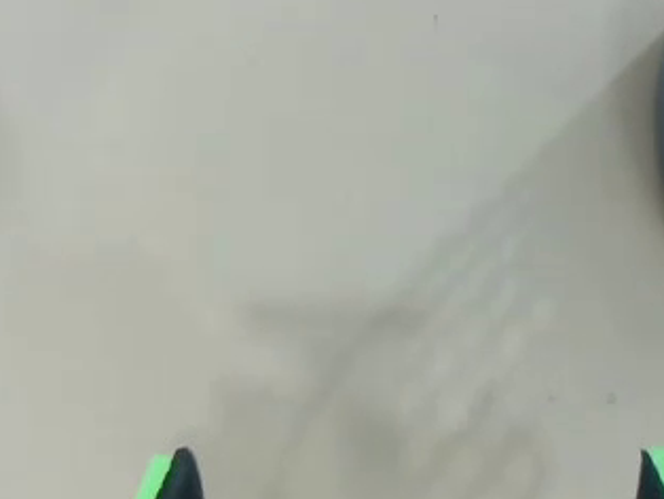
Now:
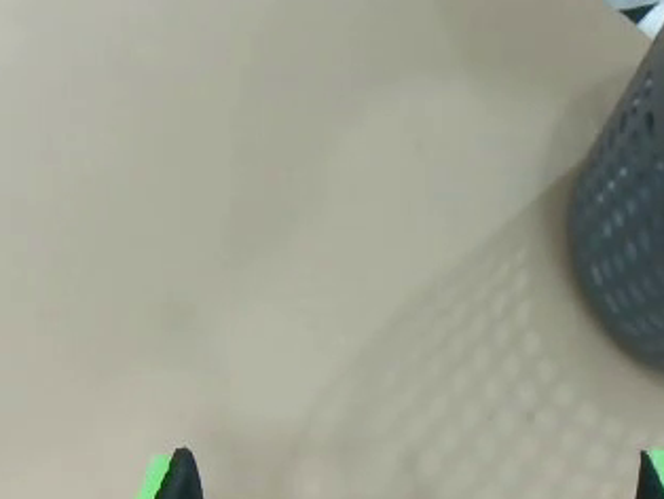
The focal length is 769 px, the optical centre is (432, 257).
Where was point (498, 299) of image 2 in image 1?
[561, 226]
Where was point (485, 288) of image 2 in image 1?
[543, 212]
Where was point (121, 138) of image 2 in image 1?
[34, 37]
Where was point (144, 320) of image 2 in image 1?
[69, 284]
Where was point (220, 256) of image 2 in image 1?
[168, 187]
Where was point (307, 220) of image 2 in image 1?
[288, 128]
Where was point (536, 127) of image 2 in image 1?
out of view
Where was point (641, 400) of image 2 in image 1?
out of view
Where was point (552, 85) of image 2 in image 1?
out of view
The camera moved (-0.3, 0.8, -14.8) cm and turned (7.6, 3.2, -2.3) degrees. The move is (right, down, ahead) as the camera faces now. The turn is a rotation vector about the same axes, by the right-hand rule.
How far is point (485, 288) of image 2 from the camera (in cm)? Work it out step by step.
Same point in image 1: (543, 212)
Lens distortion: small
Corrected for the turn = (543, 212) rotated by (-7.6, -3.2, 2.3) degrees = (499, 318)
Shift in y = 318 - 288 = 30 px
Pixels from centre = 318 - 257 = 61 px
Depth = (focal length × move down - pixels from centre × move ahead) / shift = (769 × 0.8 - 61 × (-14.8)) / 30 = (615.2 - (-902.8)) / 30 = 1518 / 30 = 50.6 cm
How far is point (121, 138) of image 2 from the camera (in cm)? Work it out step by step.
Same point in image 1: (34, 37)
Lens distortion: too large to triangulate
Estimated depth ≈ 47.8 cm
